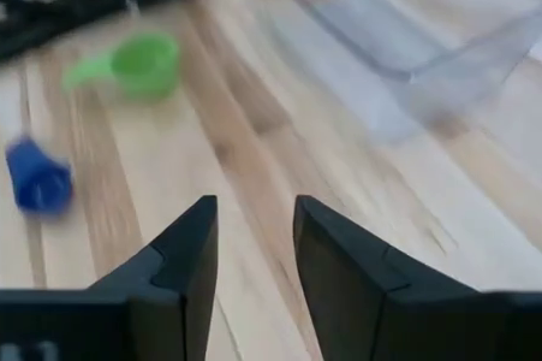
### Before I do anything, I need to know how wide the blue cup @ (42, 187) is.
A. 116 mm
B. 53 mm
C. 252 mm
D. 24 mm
B

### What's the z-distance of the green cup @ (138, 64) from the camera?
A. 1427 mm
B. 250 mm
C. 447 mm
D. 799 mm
C

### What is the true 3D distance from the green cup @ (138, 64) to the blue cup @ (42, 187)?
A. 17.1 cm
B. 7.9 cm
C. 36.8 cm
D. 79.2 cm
A

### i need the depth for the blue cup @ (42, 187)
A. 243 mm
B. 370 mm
B

